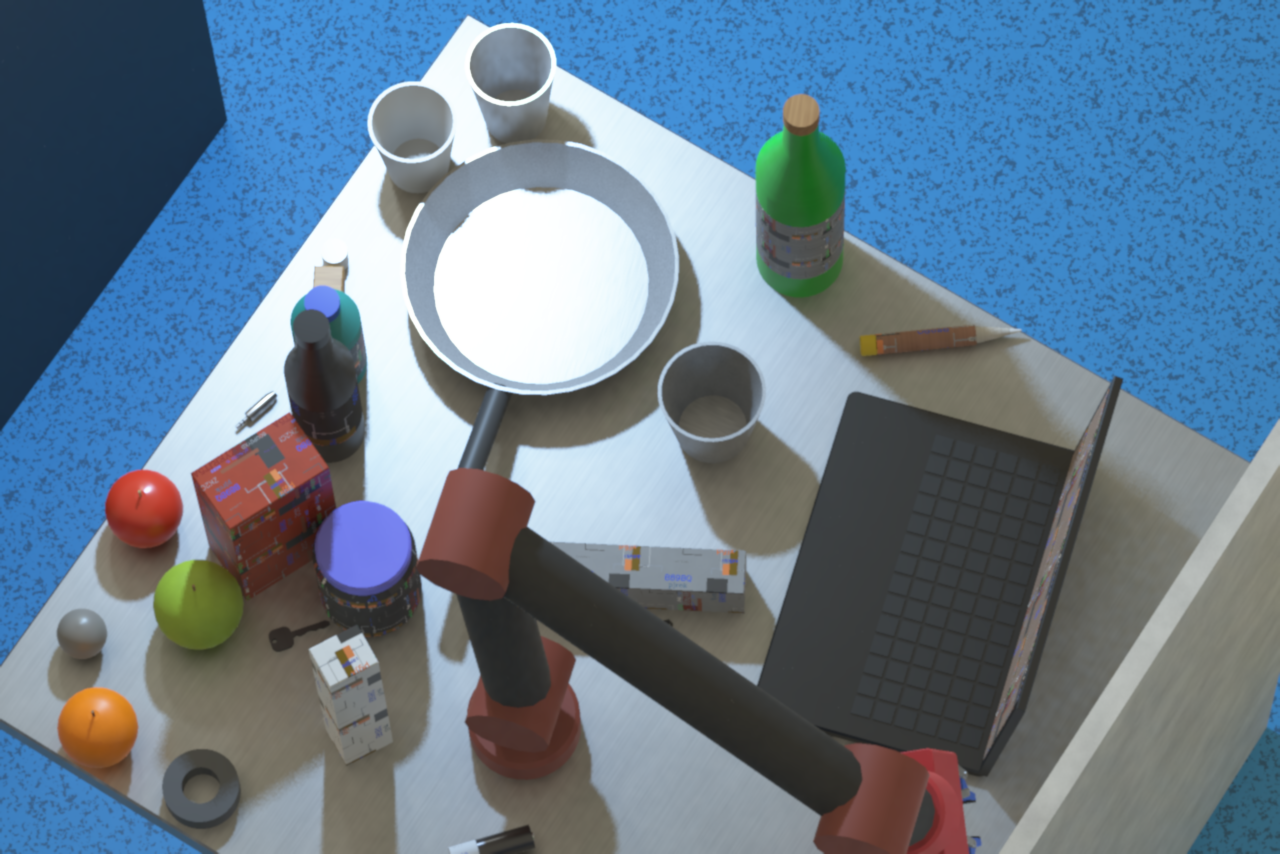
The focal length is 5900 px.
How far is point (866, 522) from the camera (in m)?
5.023
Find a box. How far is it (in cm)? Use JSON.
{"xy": [265, 504], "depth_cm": 487.0}
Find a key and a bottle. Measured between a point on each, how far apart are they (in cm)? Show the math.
Key: at (288, 635), depth ≈ 500.5 cm
Bottle: at (800, 204), depth ≈ 493.9 cm
Difference in the image plane ≈ 56.5 cm
Depth difference = 500.5 − 493.9 = 6.6 cm
Distance = √(difference in the image plane² + depth difference²) = √(56.5² + 6.6²) = 56.9 cm
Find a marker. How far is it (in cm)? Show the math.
Location: (929, 339)
Edges: (860, 345), (1021, 330)
Size in the image = √((1021 − 860)² + (345 − 330)²) = 162 px
Real size ≈ 13.9 cm
Distance = focal length × real size / size in the image = 5900 × 13.9 / 162 = 506.2 cm
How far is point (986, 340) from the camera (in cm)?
508.7
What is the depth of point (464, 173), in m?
5.124
